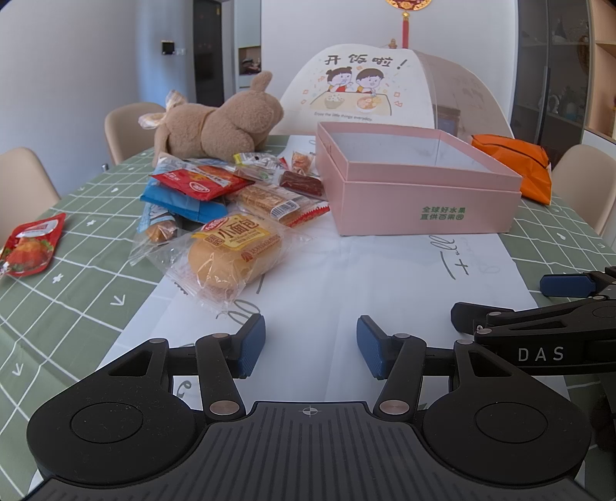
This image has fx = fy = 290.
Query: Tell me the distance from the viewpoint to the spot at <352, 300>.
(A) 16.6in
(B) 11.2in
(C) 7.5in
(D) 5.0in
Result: (C) 7.5in
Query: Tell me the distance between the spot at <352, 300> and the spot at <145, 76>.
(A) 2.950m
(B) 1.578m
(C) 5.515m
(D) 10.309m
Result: (A) 2.950m
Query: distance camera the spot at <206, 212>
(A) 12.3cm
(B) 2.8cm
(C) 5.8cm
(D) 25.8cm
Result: (D) 25.8cm
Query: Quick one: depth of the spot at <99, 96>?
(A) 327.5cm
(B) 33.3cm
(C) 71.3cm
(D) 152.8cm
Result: (D) 152.8cm
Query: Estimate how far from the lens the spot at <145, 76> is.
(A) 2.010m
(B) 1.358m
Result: (A) 2.010m
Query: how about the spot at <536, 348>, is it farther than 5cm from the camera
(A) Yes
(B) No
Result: (A) Yes
